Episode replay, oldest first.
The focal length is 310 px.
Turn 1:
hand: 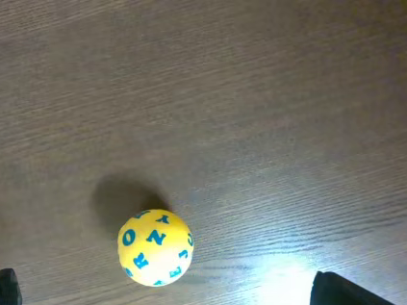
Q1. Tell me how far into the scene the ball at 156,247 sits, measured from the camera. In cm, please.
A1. 24.5 cm.

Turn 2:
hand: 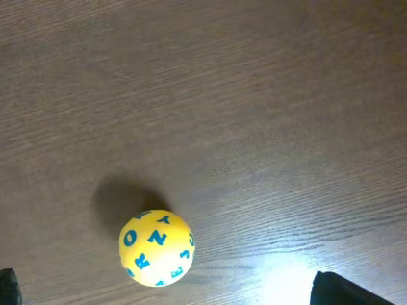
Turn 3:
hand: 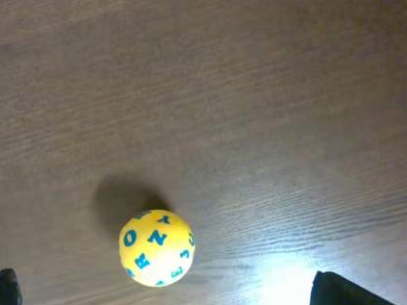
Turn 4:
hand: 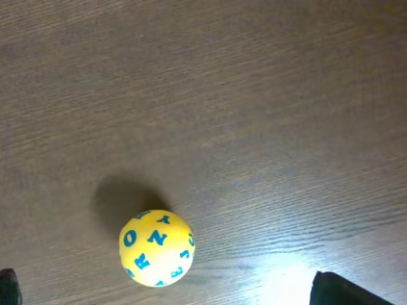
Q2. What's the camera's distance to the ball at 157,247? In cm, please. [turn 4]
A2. 24.6 cm.

